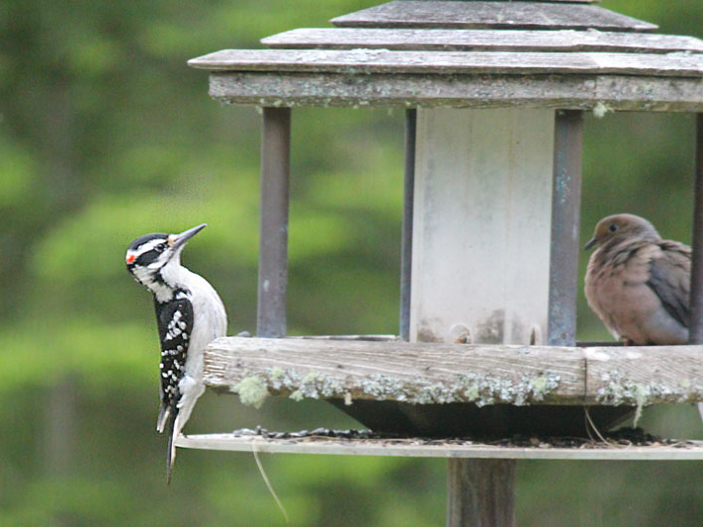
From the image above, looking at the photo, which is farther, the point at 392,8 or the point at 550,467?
the point at 550,467

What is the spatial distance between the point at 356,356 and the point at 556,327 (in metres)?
0.65

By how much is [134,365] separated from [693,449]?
12377 mm

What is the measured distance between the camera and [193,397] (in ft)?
36.4

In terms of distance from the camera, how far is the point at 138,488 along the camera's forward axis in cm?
2230

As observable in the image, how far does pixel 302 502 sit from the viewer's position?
68.3 ft

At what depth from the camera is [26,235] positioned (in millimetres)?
22135

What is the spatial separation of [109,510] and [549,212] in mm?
13604

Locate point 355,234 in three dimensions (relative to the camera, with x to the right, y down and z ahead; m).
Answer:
(0.04, -0.26, 21.75)

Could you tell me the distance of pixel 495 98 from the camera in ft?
23.9

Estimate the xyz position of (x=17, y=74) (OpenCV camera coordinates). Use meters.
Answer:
(-2.95, -1.67, 21.29)

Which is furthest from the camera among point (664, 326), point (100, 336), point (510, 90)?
point (100, 336)

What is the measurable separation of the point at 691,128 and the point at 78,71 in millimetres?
5217

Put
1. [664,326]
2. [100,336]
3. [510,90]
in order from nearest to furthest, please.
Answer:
[510,90] → [664,326] → [100,336]

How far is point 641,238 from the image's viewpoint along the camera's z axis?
9.82 m

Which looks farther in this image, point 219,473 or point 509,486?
point 219,473

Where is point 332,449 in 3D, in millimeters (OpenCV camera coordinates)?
(-56, 555, 7207)

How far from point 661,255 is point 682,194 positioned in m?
11.1

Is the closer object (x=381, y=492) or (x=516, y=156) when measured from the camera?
(x=516, y=156)

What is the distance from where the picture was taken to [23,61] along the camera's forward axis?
2128 cm

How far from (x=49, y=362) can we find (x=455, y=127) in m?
11.8

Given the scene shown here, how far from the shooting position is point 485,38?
7.75 metres

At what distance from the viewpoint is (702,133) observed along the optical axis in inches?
319
